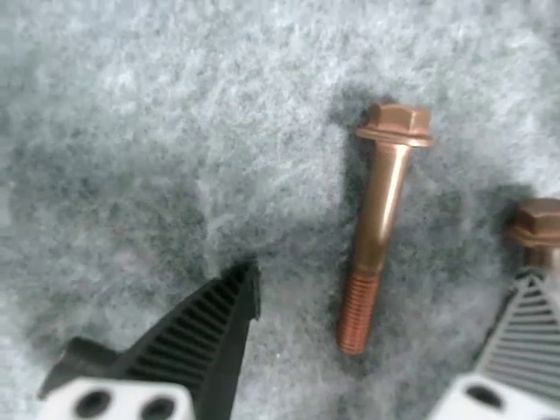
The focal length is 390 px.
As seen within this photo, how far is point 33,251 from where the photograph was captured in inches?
4.73

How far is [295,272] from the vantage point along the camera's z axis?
0.125 meters

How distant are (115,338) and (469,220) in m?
0.118

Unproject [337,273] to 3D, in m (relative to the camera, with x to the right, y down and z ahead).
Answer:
(0.018, 0.020, 0.125)

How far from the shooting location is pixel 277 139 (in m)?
0.118

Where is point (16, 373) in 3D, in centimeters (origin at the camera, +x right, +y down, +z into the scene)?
(-8.5, 5.3, 12.7)

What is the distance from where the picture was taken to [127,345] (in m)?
0.127

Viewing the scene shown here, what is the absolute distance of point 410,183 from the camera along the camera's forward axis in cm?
12.1

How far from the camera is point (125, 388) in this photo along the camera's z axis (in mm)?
74

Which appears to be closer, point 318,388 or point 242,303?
point 242,303

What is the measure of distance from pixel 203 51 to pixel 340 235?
0.223 ft

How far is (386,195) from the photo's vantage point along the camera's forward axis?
10.9cm

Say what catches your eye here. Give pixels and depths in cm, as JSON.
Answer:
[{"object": "copper flange bolt", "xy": [383, 219], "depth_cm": 11.1}, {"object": "grey carpet", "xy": [132, 130], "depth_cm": 11.5}]

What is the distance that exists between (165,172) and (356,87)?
6.2 cm

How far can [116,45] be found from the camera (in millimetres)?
111

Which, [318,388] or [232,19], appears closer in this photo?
[232,19]

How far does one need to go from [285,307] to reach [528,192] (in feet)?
0.277
